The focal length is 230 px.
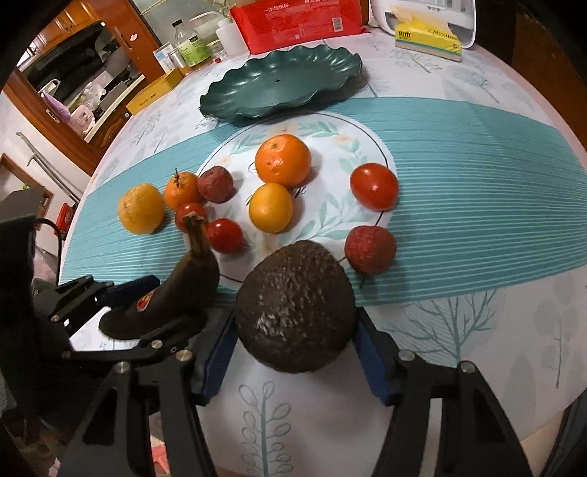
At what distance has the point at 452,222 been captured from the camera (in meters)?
0.135

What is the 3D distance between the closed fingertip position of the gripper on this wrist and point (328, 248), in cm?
5.2

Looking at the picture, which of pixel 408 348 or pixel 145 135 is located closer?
pixel 408 348

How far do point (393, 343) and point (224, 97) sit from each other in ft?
1.197

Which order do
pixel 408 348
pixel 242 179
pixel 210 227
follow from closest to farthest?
pixel 408 348 → pixel 210 227 → pixel 242 179

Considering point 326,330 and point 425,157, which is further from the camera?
point 425,157

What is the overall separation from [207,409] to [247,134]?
274 mm

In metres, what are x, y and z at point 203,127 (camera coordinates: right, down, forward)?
(-0.132, -0.180, 0.269)

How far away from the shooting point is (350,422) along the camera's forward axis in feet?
0.349

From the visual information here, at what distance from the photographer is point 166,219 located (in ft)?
0.692

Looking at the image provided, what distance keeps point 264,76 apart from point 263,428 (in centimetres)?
43.7

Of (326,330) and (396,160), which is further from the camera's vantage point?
(396,160)

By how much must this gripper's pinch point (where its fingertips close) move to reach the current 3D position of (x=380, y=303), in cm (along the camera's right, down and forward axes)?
(5.3, -0.4, 0.2)

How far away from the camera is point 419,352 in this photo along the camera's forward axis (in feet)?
0.369

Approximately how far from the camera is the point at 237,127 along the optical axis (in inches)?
9.50

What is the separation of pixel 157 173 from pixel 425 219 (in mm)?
320

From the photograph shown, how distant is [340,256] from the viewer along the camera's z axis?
0.149 m

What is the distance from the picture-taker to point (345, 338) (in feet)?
0.314

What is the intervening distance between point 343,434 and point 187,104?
529 mm

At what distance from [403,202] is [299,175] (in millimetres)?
82

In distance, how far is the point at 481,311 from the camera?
108 millimetres

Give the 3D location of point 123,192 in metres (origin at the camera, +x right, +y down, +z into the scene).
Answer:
(-0.275, -0.097, 0.275)

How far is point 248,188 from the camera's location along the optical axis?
0.637 ft

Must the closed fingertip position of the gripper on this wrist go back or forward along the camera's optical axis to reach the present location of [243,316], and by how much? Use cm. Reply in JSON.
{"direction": "back", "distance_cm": 3.1}

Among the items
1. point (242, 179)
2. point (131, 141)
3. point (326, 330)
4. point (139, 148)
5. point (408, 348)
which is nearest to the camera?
point (326, 330)

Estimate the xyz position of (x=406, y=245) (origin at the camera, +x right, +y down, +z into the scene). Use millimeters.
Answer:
(77, -5, 140)

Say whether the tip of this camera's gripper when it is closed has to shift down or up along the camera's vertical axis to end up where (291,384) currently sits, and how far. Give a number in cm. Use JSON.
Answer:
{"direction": "down", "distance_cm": 4.8}
